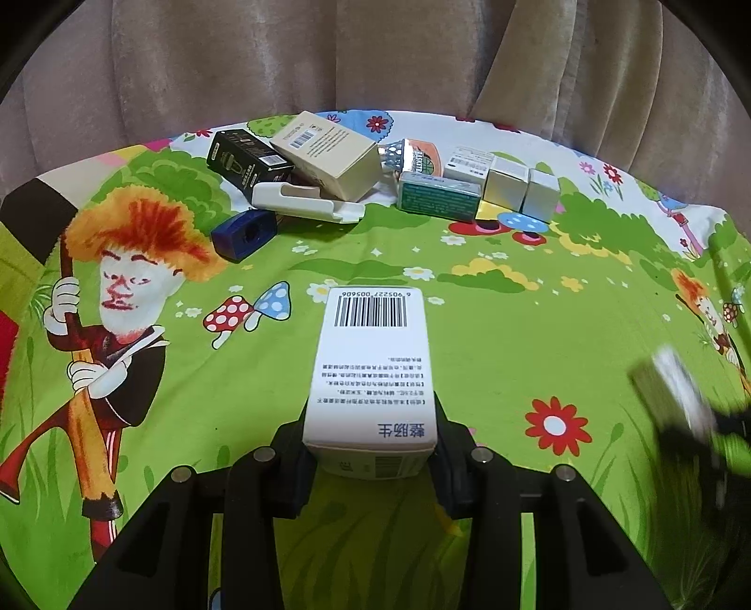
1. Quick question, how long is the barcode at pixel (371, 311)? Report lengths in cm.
2.6 cm
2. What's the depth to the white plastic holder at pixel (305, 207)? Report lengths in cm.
19.1 cm
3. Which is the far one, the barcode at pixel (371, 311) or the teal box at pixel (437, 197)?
The teal box
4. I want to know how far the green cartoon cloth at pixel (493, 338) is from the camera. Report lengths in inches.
5.9 in
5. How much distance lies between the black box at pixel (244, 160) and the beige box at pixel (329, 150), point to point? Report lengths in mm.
78 mm
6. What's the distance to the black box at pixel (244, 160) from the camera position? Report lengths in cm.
21.1 cm
